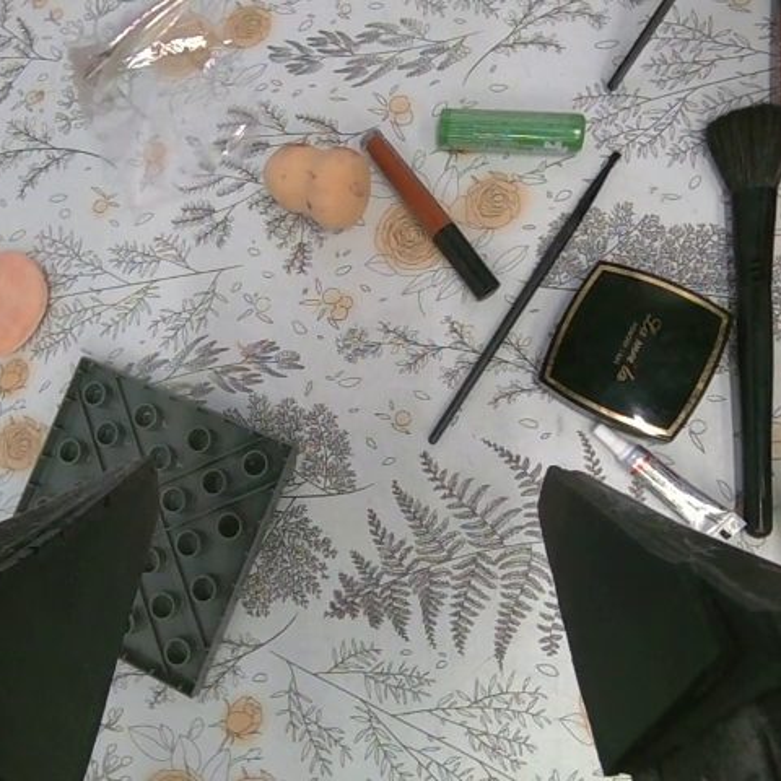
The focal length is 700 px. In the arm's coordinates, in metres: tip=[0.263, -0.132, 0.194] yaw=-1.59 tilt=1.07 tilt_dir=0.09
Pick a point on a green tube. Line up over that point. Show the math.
Green tube: at (474, 129)
Where the gripper would land: (426, 509)
Offset right in the image ≈ 0.029 m
Offset up in the image ≈ 0.179 m
Image right, in the arm's axes = (cos(yaw), sin(yaw)) = (cos(-1.59), sin(-1.59)) = (-0.019, -1.000)
Image up, in the arm's axes = (-sin(yaw), cos(yaw)) = (1.000, -0.019)
Move = offset right × image right + offset up × image up = 0.029 × (-0.019, -1.000) + 0.179 × (1.000, -0.019) = (0.178, -0.032) m
New position = tip + move = (0.263, -0.132) + (0.178, -0.032) = (0.441, -0.164) m
Length of the move = √(0.178² + (-0.032)²) = 0.181 m
Lined up before moving (within 0.02 m)? 0.181 ≥ 0.02, so no
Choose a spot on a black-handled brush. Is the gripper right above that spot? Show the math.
Black-handled brush: at (750, 134)
Where the gripper would land: (426, 509)
Offset right in the image ≈ 0.150 m
Offset up in the image ≈ 0.162 m
Image right, in the arm's axes = (cos(yaw), sin(yaw)) = (cos(-1.59), sin(-1.59)) = (-0.019, -1.000)
Image up, in the arm's axes = (-sin(yaw), cos(yaw)) = (1.000, -0.019)
Move = offset right × image right + offset up × image up = 0.150 × (-0.019, -1.000) + 0.162 × (1.000, -0.019) = (0.159, -0.153) m
New position = tip + move = (0.263, -0.132) + (0.159, -0.153) = (0.422, -0.285) m
Length of the move = √(0.159² + (-0.153)²) = 0.221 m
Lined up (within 0.02 m)? 0.221 ≥ 0.02, so no
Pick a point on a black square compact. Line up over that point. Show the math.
Black square compact: at (641, 334)
Where the gripper would land: (426, 509)
Offset right in the image ≈ 0.097 m
Offset up in the image ≈ 0.073 m
Image right, in the arm's axes = (cos(yaw), sin(yaw)) = (cos(-1.59), sin(-1.59)) = (-0.019, -1.000)
Image up, in the arm's axes = (-sin(yaw), cos(yaw)) = (1.000, -0.019)
Move = offset right × image right + offset up × image up = 0.097 × (-0.019, -1.000) + 0.073 × (1.000, -0.019) = (0.071, -0.098) m
New position = tip + move = (0.263, -0.132) + (0.071, -0.098) = (0.334, -0.230) m
Length of the move = √(0.071² + (-0.098)²) = 0.121 m
Lined up before moving (within 0.02 m)? 0.121 ≥ 0.02, so no
